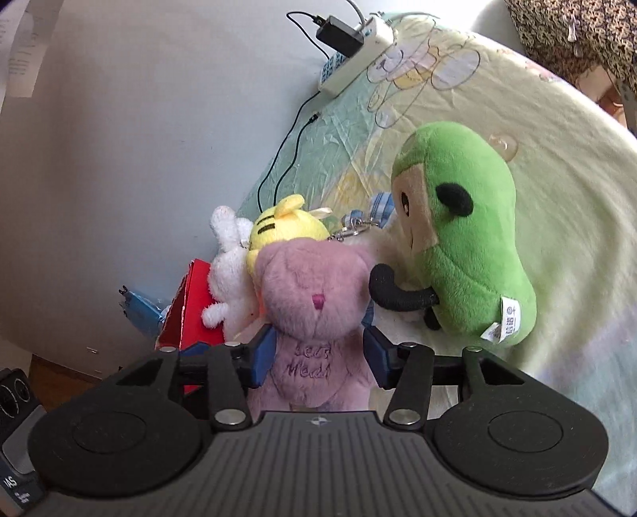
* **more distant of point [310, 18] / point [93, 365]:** point [93, 365]
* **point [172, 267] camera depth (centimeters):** 93
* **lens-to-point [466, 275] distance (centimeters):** 12
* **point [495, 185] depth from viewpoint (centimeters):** 12
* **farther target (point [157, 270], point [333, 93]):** point [157, 270]
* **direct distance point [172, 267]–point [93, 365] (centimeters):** 170
